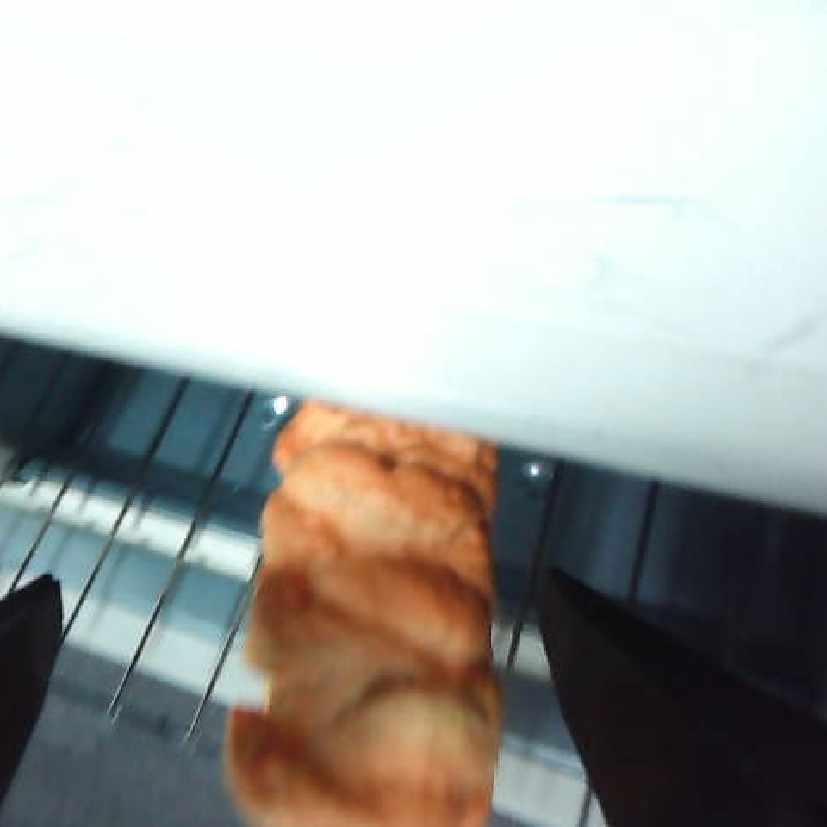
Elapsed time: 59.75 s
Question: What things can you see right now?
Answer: I see a golden-brown loaf of bread, a wire rack, a large white surface and two dark gripper fingers.

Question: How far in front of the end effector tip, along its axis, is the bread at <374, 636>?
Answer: Roughly 19 millimeters.

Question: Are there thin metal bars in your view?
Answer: Yes, there are.

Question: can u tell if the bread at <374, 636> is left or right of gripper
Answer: Right.

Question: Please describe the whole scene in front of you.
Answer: A lumpy, golden-brown baked item sits between two dark, pointed gripper fingers, with thin metal bars on either side of it. A bright white surface fills the upper part of the view and hides the far end. The picture is somewhat blurry, and the area behind the bars looks grey-blue.

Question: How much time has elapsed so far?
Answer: 59.75 seconds have elapsed.

